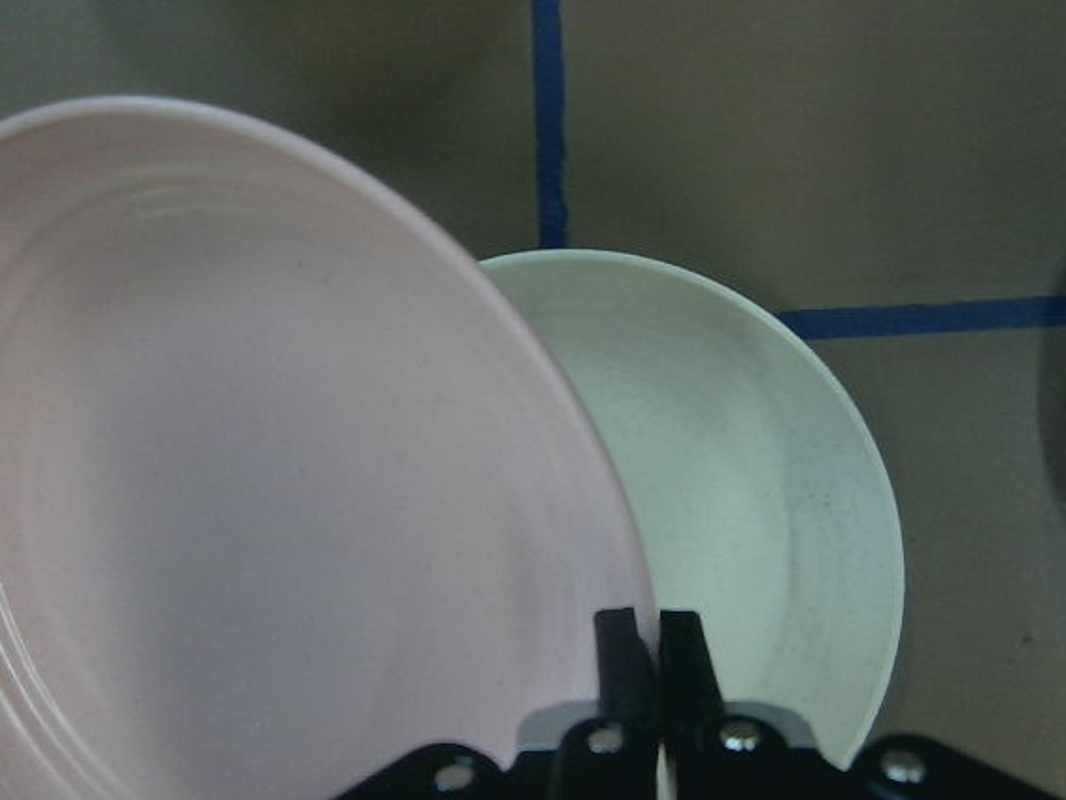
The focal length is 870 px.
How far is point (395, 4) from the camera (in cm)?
27.6
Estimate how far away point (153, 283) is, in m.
0.168
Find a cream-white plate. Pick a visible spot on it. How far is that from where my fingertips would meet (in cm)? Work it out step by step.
Where the fingertips would meet: at (646, 665), depth ≈ 16.0 cm
Cream-white plate: at (744, 448), depth ≈ 27.3 cm
Ahead = object depth - fingertip depth = 27.3 - 16.0 = 11.3 cm
Right of the fingertips ≈ 3.9 cm
Down from the fingertips ≈ -2.7 cm
Distance = sqrt(ahead^2 + right^2 + down^2) = sqrt(11.3^2 + 3.9^2 + (-2.7)^2) = 12.3 cm
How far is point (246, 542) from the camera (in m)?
0.181
